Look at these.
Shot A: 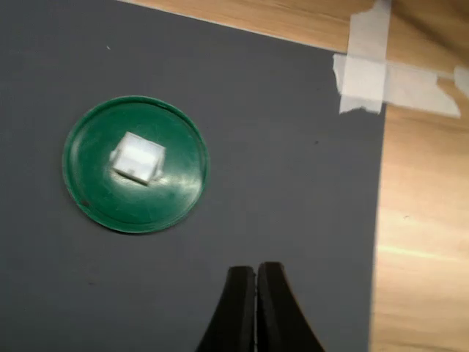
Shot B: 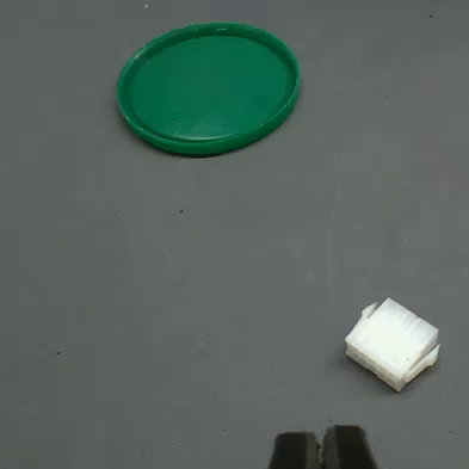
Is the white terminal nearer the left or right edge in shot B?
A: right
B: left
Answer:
A
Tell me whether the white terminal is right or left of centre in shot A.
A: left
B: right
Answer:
A
